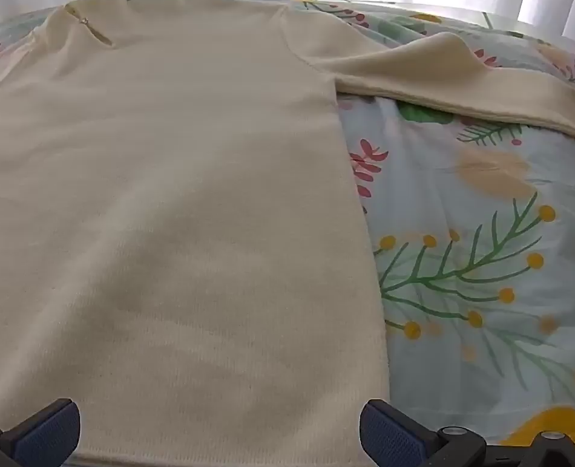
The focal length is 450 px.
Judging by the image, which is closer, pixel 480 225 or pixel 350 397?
pixel 350 397

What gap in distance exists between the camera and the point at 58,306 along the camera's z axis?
233 millimetres

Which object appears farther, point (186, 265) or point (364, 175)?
point (364, 175)

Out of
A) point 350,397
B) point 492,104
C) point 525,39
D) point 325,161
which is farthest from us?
point 525,39

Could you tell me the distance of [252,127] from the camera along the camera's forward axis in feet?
1.142

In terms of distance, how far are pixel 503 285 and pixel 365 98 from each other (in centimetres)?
21.0

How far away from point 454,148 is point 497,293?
5.42 inches

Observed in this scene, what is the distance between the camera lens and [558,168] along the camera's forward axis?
0.338 meters

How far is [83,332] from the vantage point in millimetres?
225

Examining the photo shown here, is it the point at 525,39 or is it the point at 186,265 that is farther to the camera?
the point at 525,39

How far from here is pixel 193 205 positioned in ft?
0.953

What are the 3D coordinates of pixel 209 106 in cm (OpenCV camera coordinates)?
(-6.3, -10.8, 36.7)

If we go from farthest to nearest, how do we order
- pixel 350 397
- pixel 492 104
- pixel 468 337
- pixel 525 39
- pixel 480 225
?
pixel 525 39, pixel 492 104, pixel 480 225, pixel 468 337, pixel 350 397

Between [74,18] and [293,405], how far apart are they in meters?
0.505

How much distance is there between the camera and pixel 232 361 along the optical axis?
8.93 inches

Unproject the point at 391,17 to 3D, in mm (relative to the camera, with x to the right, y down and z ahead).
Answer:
(139, -277, 519)

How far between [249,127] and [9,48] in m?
0.387

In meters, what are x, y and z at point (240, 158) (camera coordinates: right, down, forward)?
(-0.033, -0.055, 0.324)

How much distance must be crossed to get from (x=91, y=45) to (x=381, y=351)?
0.443 meters

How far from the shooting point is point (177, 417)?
205mm

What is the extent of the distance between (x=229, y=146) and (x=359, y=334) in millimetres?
171

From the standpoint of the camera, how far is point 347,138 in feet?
1.171

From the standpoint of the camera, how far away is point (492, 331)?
0.247 m
